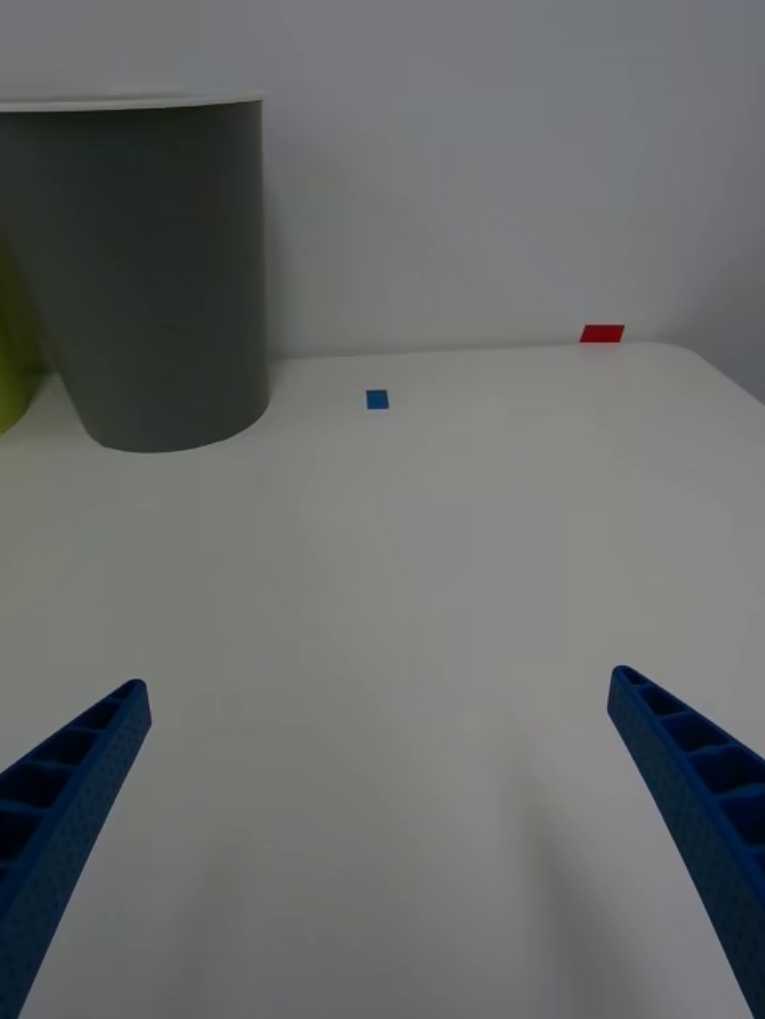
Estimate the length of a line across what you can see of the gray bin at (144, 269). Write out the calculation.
Real span ≈ 24.0 cm
Edge pixels: (129, 101), (138, 451)
Span in the image = √((138 - 129)² + (451 - 101)²) = 350 px
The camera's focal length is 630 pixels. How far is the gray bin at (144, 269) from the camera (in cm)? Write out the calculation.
Depth = focal length × real span / span in the image = 630 × 24.0 / 350 = 43.2 cm
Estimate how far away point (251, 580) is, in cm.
37.4
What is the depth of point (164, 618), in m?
0.350
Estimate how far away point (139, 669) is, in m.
0.322
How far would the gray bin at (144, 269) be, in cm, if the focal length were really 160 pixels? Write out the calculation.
Depth = focal length × real span / span in the image = 160 × 24.0 / 350 = 11.0 cm
